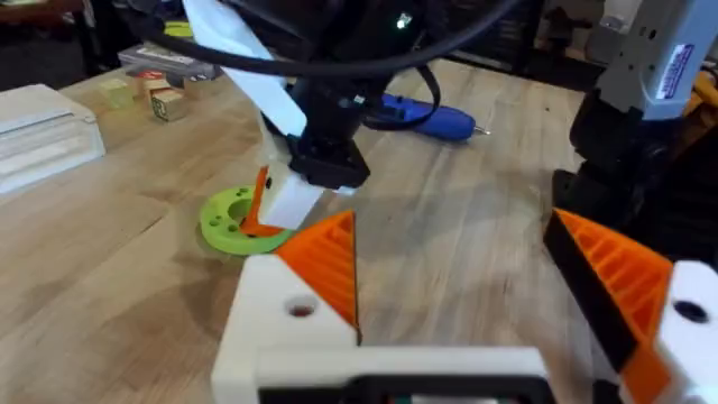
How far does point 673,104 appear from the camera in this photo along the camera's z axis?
0.370 metres

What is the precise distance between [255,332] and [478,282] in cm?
30.8

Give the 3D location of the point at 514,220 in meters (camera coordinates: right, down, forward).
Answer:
(0.183, 0.017, 0.472)

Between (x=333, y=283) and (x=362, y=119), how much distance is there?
0.562 feet

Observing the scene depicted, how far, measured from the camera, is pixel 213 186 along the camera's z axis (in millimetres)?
453

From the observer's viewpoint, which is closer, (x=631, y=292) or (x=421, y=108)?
(x=631, y=292)

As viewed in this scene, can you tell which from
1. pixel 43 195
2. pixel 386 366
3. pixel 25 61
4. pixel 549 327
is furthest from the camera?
pixel 25 61

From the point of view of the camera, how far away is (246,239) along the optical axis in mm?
368

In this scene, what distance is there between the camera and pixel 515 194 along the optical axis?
0.515 m

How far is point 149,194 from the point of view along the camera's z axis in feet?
1.411

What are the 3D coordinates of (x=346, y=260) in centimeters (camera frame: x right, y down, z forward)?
(-0.4, 2.1, 15.5)

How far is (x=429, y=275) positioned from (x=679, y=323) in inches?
10.17

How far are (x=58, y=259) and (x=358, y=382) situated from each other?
0.356 meters

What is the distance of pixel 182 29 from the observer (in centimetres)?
69.3

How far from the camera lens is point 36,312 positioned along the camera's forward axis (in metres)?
0.307

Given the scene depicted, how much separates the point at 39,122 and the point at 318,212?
1.017 ft

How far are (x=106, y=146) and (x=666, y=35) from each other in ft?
1.920

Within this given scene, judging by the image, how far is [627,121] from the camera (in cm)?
38.5

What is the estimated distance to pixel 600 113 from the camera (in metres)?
0.412

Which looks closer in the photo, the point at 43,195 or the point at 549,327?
the point at 549,327

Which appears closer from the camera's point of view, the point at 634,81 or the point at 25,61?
the point at 634,81

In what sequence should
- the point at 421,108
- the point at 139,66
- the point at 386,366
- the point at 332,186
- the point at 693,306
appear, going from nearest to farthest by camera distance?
1. the point at 386,366
2. the point at 693,306
3. the point at 332,186
4. the point at 421,108
5. the point at 139,66

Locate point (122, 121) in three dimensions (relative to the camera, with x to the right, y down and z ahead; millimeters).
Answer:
(-309, -112, 542)
